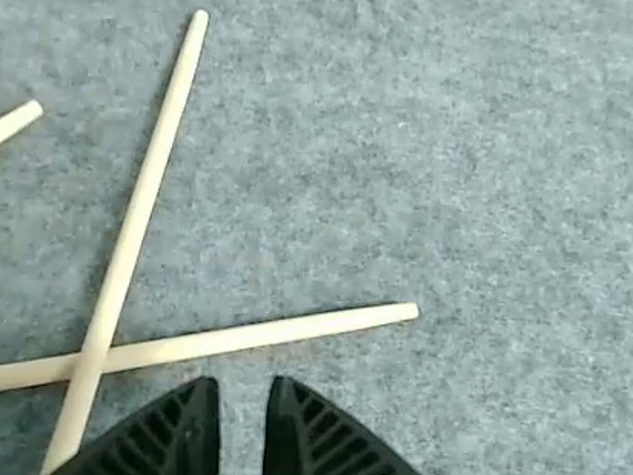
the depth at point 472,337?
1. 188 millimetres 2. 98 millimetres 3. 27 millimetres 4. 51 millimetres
1.
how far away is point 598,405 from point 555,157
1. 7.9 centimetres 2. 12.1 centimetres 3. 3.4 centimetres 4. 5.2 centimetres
1.
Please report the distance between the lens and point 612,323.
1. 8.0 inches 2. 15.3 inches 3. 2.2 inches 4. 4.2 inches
1.
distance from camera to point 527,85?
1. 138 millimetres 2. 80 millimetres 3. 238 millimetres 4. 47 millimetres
3.
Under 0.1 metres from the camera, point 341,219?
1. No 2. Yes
1.
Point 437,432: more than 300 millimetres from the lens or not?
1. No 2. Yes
1.
